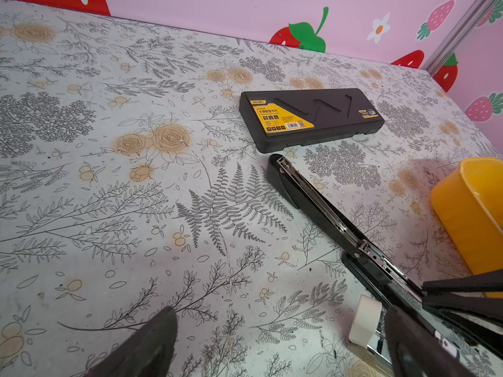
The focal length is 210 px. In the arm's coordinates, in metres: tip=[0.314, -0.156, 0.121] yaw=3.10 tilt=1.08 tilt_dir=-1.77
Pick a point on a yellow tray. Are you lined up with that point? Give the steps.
Yellow tray: pixel (476, 199)
Where the gripper would land, going straight down: (243, 334)
Offset right in the image ≈ 0.279 m
Offset up in the image ≈ 0.138 m
Image right, in the arm's axes = (cos(yaw), sin(yaw)) = (cos(3.10), sin(3.10)) = (-0.999, 0.042)
Image up, in the arm's axes = (-sin(yaw), cos(yaw)) = (-0.042, -0.999)
Move = offset right · image right + offset up · image up = 0.279 · (-0.999, 0.042) + 0.138 · (-0.042, -0.999) = (-0.285, -0.126) m
Target = tip + move = (0.314, -0.156) + (-0.285, -0.126) = (0.029, -0.282) m
Length of the move = √((-0.285)² + (-0.126)²) = 0.312 m
Lined up (within 0.02 m)? 0.312 ≥ 0.02, so no
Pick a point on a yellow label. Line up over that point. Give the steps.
Yellow label: pixel (277, 120)
Where the gripper would land, going straight down: (243, 334)
Offset right in the image ≈ 0.019 m
Offset up in the image ≈ 0.234 m
Image right, in the arm's axes = (cos(yaw), sin(yaw)) = (cos(3.10), sin(3.10)) = (-0.999, 0.042)
Image up, in the arm's axes = (-sin(yaw), cos(yaw)) = (-0.042, -0.999)
Move = offset right · image right + offset up · image up = 0.019 · (-0.999, 0.042) + 0.234 · (-0.042, -0.999) = (-0.029, -0.233) m
Target = tip + move = (0.314, -0.156) + (-0.029, -0.233) = (0.285, -0.389) m
Length of the move = √((-0.029)² + (-0.233)²) = 0.235 m
Lined up already (within 0.02 m)? 0.235 ≥ 0.02, so no
